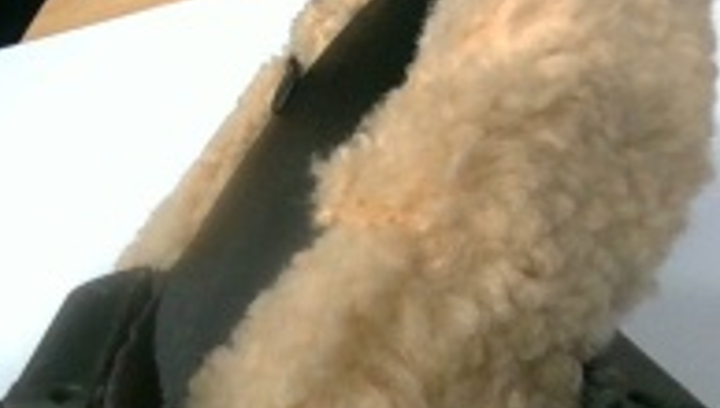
When the insole seen at <454, 228> and the point at <172, 42> are compared by distance to the camera, the closer is the insole seen at <454, 228>.
The z-distance from the camera to the point at <380, 254> is 78 mm.
The depth of the point at <617, 220> is 83 mm.
The camera's distance to the point at <577, 372> comes out to 83 mm.
The distance from the insole seen at <454, 228> to the point at <380, 254> is 7 mm.
The point at <669, 357> sits 213 mm from the camera.
Comparing the point at <718, 268> and the point at <625, 98>, the more distant object is the point at <718, 268>.
